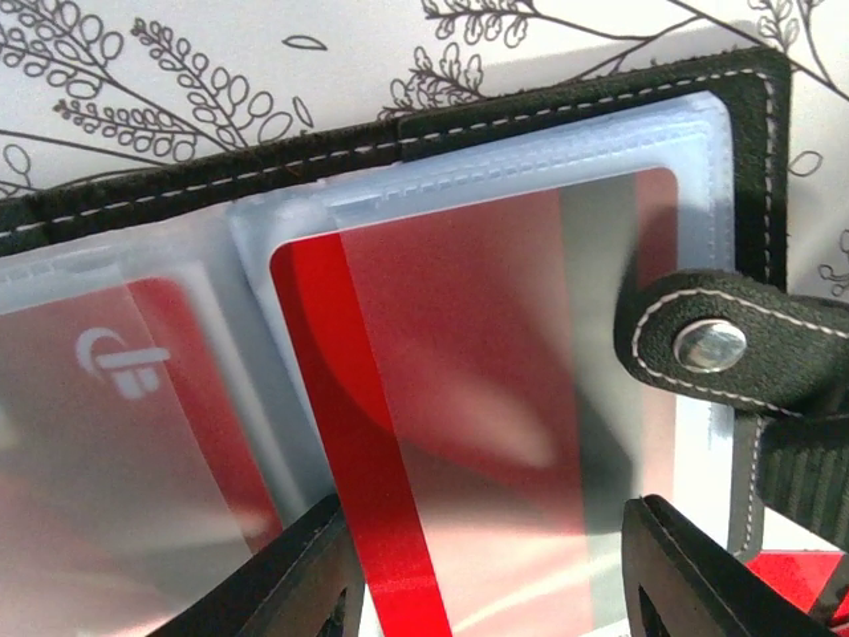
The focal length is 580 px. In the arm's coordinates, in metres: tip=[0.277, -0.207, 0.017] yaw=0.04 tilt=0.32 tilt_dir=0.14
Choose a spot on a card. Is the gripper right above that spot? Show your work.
Card: at (98, 507)
Going straight down, the gripper lands at: (497, 524)
Error right in the image: about -0.056 m
Error up in the image: about 0.015 m
Image right, in the arm's axes = (cos(yaw), sin(yaw)) = (cos(0.04), sin(0.04)) = (0.999, 0.040)
Image up, in the arm's axes = (-sin(yaw), cos(yaw)) = (-0.040, 0.999)
Move = error right * image right + error up * image up = -0.056 * (0.999, 0.040) + 0.015 * (-0.040, 0.999) = (-0.057, 0.013) m
Target = tip + move = (0.277, -0.207) + (-0.057, 0.013) = (0.220, -0.194) m
Length of the move = sqrt((-0.057)^2 + 0.013^2) = 0.058 m
Lined up (within 0.02 m)? 0.058 >= 0.02, so no
